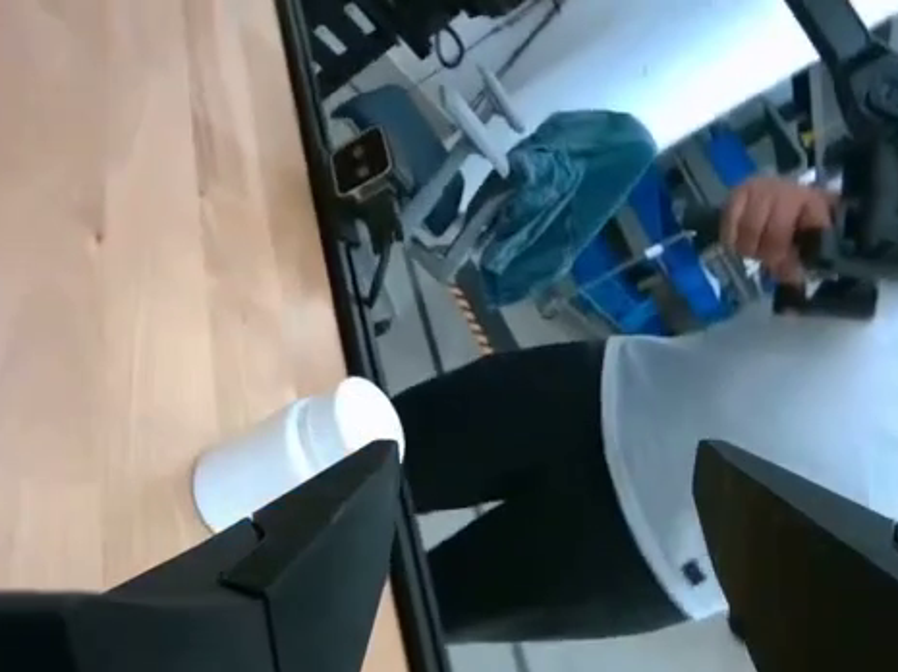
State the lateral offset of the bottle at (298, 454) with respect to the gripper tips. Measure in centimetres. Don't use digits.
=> Seven centimetres left
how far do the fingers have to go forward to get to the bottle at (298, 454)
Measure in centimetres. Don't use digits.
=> Nine centimetres
